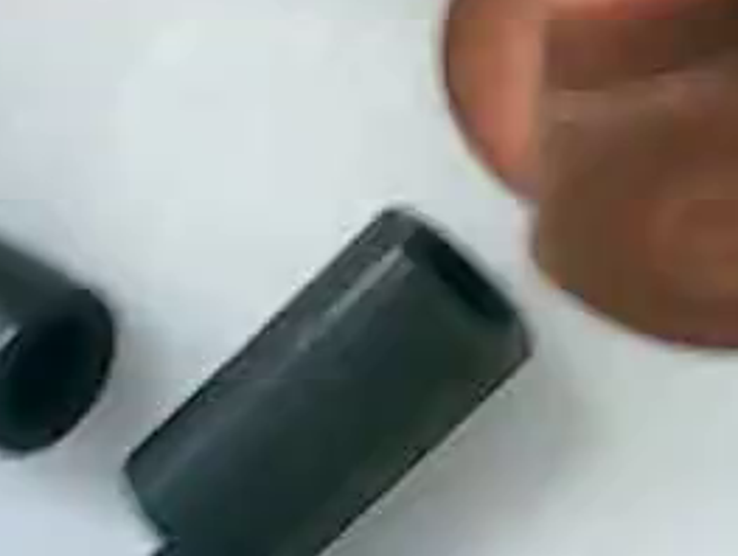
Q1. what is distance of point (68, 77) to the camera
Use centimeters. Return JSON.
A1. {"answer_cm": 21.6}

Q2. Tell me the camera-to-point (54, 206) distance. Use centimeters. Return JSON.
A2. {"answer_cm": 21.6}

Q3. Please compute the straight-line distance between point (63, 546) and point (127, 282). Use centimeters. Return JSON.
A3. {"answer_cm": 4.6}

